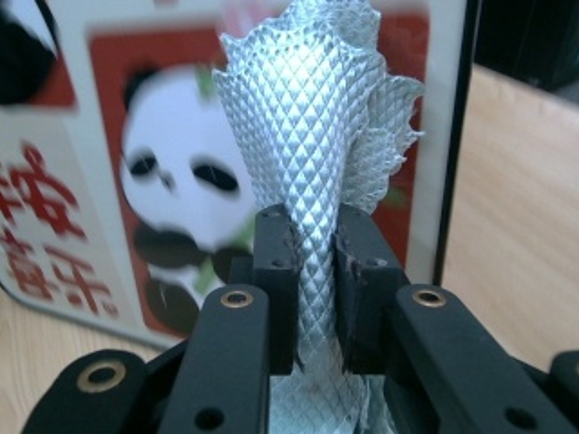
Q1. Say whether the quilted cloth seen at (301, 170) sits closer to the lens than point (572, 176) does.
[A] No [B] Yes
A1. B

Q2. which is deeper point (6, 346) or point (123, 198)
[A] point (123, 198) [B] point (6, 346)
A2. B

Q3. Which sits closer to the camera, point (94, 382) or point (275, 98), in this frame?
[A] point (94, 382) [B] point (275, 98)
A3. A

Q4. the depth at point (324, 371)?
[A] 9.6 centimetres [B] 17.5 centimetres [C] 5.2 centimetres [D] 31.8 centimetres
A4. A

Q5. How far off is point (388, 131) from whoever took this picture?
[A] 9.8 centimetres [B] 43.9 centimetres [C] 16.1 centimetres [D] 26.6 centimetres
A5. A

